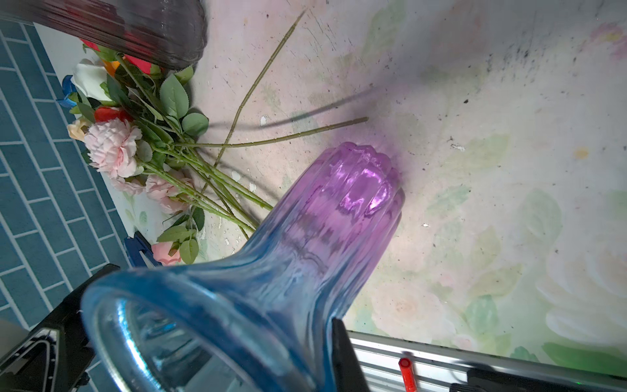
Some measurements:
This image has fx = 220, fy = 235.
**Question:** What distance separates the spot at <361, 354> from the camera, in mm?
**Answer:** about 327 millimeters

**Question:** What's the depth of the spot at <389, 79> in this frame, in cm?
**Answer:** about 21.5 centimeters

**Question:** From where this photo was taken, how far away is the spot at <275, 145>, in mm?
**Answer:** about 298 millimeters

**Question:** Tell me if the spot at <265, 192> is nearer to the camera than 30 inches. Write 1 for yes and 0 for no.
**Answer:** 1

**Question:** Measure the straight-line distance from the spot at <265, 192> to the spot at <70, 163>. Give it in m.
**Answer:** about 0.620 meters

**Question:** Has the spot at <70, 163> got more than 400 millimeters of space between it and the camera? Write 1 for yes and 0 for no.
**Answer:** 1

